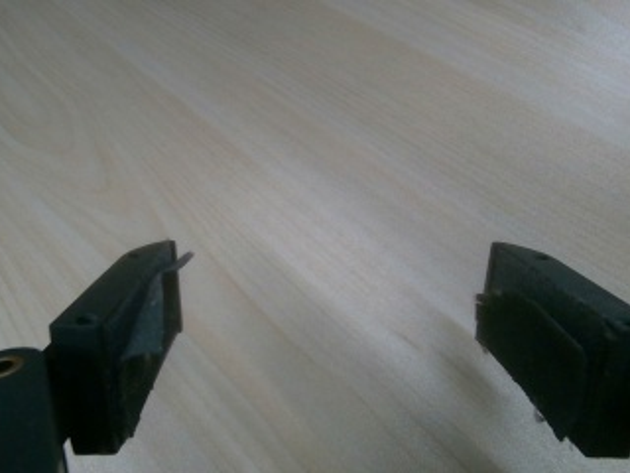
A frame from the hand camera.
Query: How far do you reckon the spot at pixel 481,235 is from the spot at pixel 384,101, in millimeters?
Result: 64 millimeters
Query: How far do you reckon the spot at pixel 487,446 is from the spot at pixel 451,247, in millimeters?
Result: 56 millimeters
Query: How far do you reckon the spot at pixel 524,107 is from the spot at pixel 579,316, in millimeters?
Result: 109 millimeters
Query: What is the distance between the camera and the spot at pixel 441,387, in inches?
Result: 4.6 inches
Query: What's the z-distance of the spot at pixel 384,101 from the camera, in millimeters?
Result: 165 millimeters
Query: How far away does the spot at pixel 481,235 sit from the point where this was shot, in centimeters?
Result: 13.7 centimeters
